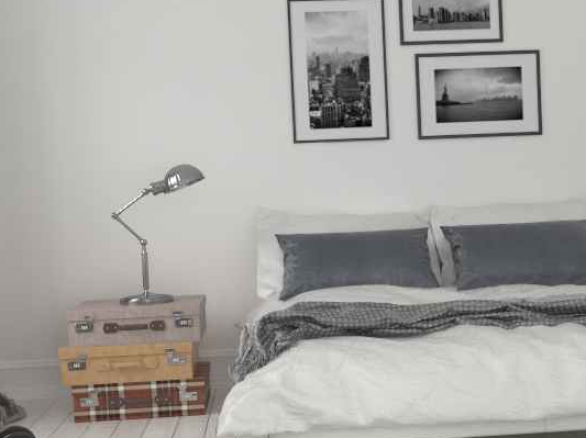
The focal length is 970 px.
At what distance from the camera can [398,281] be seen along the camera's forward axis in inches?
192

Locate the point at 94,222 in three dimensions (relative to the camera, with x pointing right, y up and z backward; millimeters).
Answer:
(-1108, -19, -5503)

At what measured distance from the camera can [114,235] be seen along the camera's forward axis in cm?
551

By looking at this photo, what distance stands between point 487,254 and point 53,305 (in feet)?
7.93

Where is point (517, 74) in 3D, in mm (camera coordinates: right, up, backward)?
(1287, 832, -5555)

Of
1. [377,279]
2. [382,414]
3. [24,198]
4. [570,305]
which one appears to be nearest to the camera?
[382,414]

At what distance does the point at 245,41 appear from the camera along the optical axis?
551 centimetres

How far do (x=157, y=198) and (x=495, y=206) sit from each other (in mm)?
1879

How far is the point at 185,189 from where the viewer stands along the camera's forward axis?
18.1ft

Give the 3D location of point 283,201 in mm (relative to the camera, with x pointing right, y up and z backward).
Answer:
(-54, 99, -5534)

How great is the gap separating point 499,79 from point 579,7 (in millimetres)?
630

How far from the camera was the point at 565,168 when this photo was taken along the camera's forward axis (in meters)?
5.58

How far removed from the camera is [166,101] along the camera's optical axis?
18.1 ft

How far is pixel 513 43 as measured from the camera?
5.56 meters

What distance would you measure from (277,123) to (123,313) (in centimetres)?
144

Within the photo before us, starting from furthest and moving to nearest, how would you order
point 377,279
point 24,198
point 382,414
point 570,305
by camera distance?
point 24,198, point 377,279, point 570,305, point 382,414

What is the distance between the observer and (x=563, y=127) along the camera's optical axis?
5.58m

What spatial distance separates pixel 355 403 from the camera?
3222 millimetres

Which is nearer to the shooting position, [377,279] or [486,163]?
[377,279]

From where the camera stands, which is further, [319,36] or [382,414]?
[319,36]

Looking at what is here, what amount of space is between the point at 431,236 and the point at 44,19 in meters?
2.45

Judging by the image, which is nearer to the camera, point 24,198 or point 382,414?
point 382,414

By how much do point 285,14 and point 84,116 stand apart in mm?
1259
